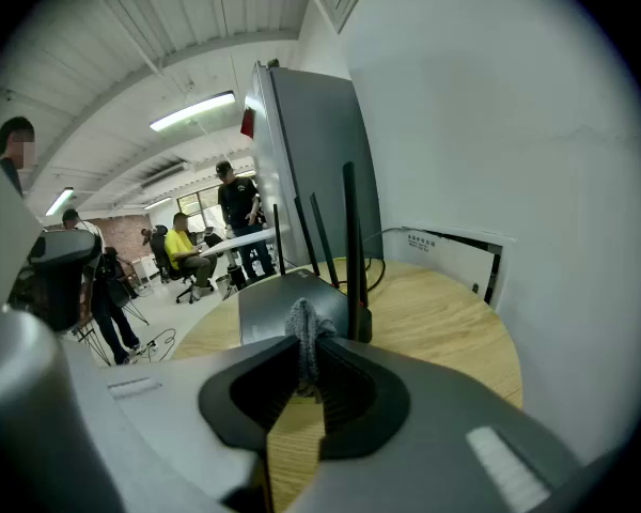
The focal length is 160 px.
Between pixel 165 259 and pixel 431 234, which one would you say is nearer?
pixel 431 234

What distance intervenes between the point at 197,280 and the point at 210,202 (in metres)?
2.528

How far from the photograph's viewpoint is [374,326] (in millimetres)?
227

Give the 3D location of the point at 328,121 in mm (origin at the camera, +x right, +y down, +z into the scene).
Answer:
(36, -519, 517)

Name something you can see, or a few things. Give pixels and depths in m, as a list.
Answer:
- grey cloth (305, 333): 0.100 m

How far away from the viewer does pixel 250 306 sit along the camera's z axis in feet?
0.868

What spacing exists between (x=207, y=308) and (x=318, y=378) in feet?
7.160

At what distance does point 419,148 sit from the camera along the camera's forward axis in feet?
1.025

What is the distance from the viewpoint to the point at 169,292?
2.330 meters

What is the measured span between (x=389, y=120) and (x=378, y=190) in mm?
222

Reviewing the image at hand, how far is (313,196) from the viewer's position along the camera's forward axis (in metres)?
0.297

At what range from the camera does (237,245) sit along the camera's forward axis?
3.452ft

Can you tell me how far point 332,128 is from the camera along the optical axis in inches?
20.89

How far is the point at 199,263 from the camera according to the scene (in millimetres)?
1889

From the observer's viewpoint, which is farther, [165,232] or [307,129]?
[165,232]

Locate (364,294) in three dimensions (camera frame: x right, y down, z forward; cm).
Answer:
(6.3, 5.4, 22.3)

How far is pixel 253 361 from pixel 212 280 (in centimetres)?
295.8
